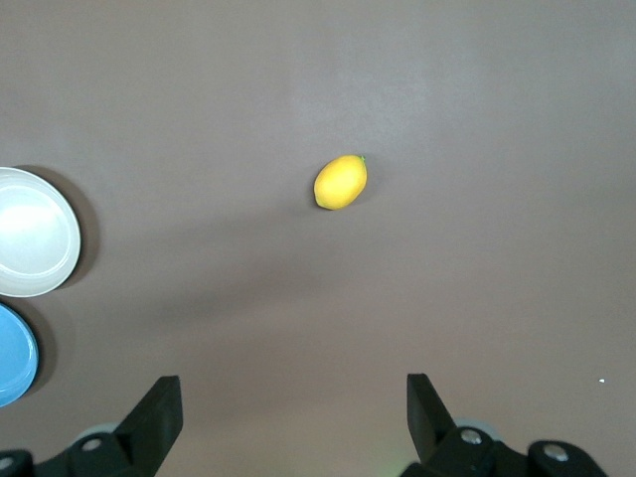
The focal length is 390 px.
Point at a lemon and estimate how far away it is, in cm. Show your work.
Position in the image: (341, 181)
Edges: (315, 182), (366, 182)
Size in pixels = 366 - 315 = 51 px
True size ≈ 7.1 cm
Depth = focal length × true size / size in pixels = 390 × 7.1 / 51 = 54.3 cm
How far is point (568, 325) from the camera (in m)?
0.63
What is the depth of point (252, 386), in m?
0.65
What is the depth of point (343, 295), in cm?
61.8
